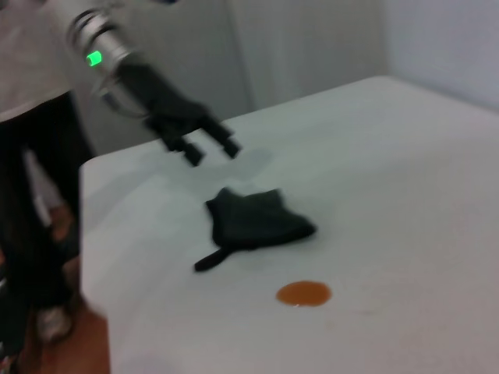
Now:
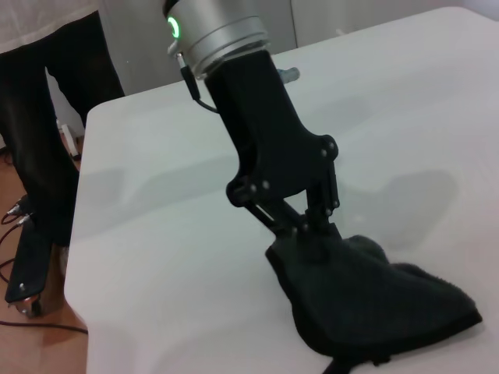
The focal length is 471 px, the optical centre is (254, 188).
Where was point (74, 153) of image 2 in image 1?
[48, 223]
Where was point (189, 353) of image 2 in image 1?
[187, 320]
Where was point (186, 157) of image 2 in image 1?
[173, 190]
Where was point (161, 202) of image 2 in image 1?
[154, 223]
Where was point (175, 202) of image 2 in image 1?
[166, 222]
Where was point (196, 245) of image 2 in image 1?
[187, 250]
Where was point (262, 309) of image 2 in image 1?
[244, 287]
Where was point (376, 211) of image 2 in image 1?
[328, 216]
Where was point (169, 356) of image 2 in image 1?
[172, 324]
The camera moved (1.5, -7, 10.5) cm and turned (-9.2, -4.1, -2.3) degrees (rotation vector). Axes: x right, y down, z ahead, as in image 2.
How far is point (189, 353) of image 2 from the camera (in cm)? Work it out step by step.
Same point in image 1: (187, 320)
Lens distortion: small
With the camera's turn undone = (187, 320) rotated by (9.2, 4.1, 2.3) degrees = (219, 239)
Shift in y = 239 − 353 = -114 px
Pixels from centre = 239 − 188 = 51 px
Depth = (focal length × move down − pixels from centre × move ahead) / shift = (471 × (-7) − 51 × 10.5) / (-114) = (-3297 − 535.5) / (-114) = -3832.5 / (-114) = 33.6 cm
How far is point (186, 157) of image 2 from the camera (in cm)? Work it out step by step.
Same point in image 1: (173, 190)
Lens distortion: small
With the camera's turn undone = (173, 190) rotated by (9.2, 4.1, 2.3) degrees = (208, 111)
Shift in y = 111 − 157 = -46 px
Pixels from centre = 111 − 188 = -77 px
Depth = (focal length × move down − pixels from centre × move ahead) / shift = (471 × (-7) − (-77) × 10.5) / (-46) = (-3297 − (-808.5)) / (-46) = -2488.5 / (-46) = 54.1 cm
